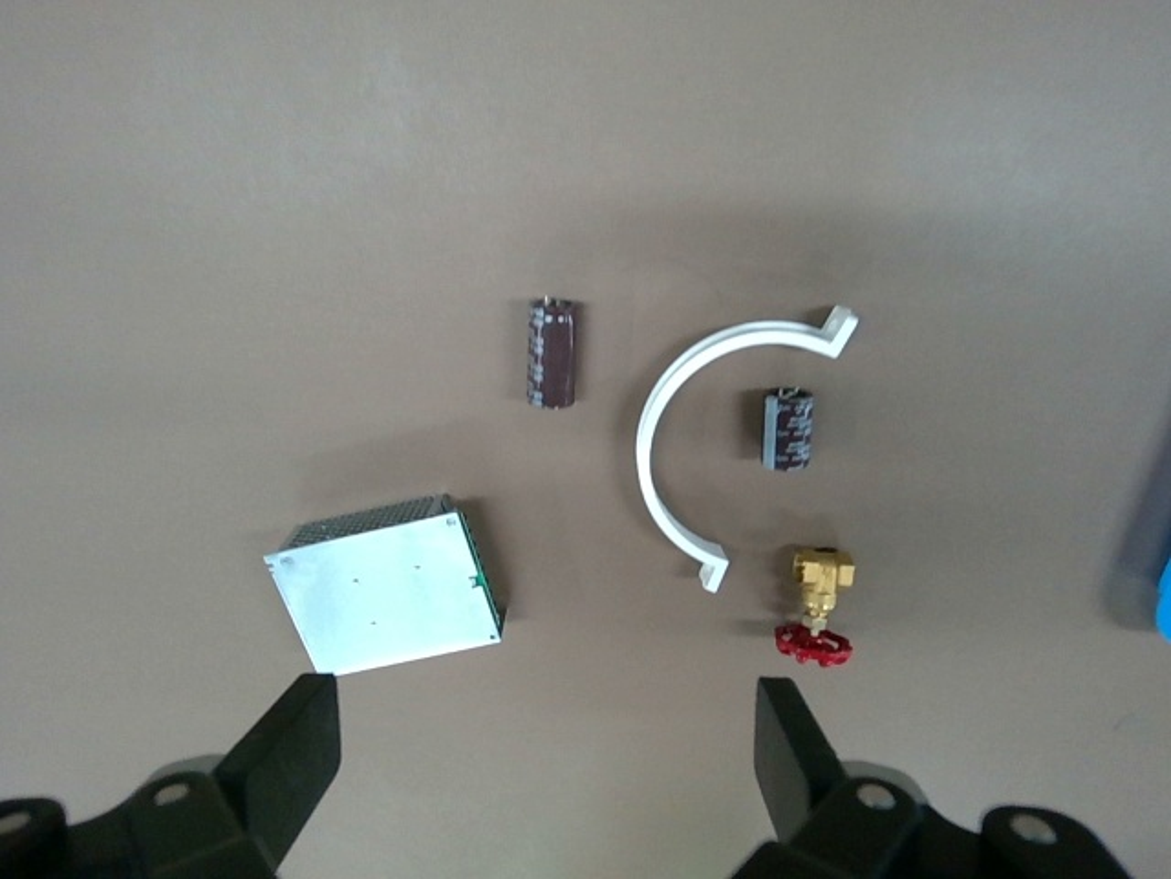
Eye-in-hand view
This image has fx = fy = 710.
If a cursor moved straight across the picture from left to right, would it pass the capacitor near (551, 315) before the white curved plastic clip near (827, 339)?
A. yes
B. no
Answer:
A. yes
If the photo were rotated 180 degrees, would the white curved plastic clip near (827, 339) be to the left or right of the capacitor near (551, 315)?
A. left
B. right
Answer:
A. left
